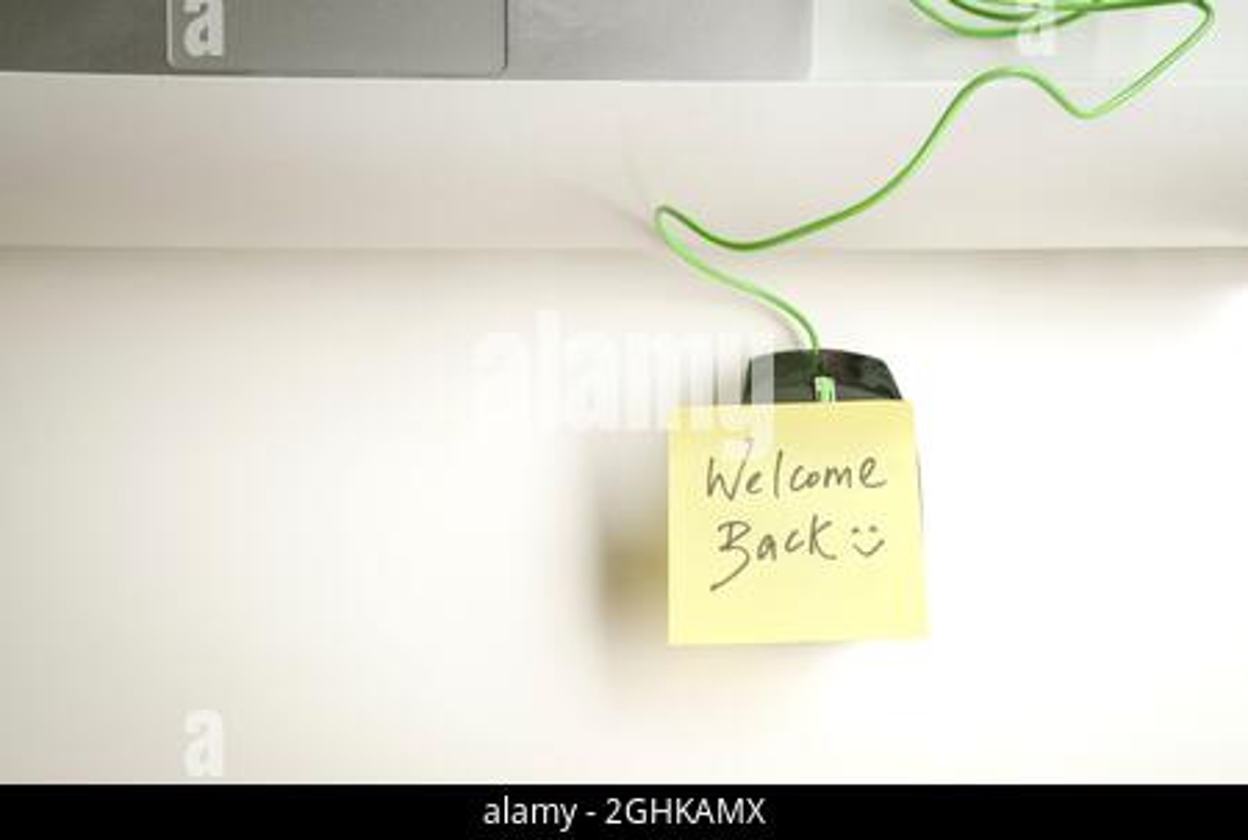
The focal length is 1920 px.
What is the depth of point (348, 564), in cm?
62.5
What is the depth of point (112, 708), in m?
0.620
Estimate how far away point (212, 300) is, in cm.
62.6
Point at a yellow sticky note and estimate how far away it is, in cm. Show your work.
Position in the image: (794, 525)
Endpoints: (669, 536), (919, 511)
Apparent span = √((919 - 669)² + (536 - 511)²) = 251 px
Physical span ≈ 7.6 cm
Distance = focal length · physical span / apparent span = 1920 · 7.6 / 251 = 58.1 cm
